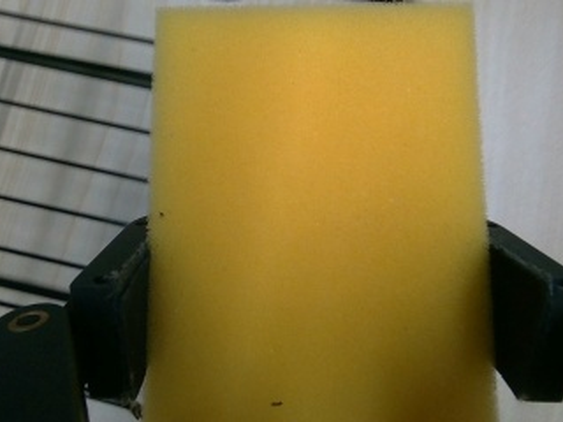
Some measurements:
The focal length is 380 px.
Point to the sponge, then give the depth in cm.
(317, 211), 7.6 centimetres
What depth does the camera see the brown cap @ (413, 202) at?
This photo doesn't show any brown cap.
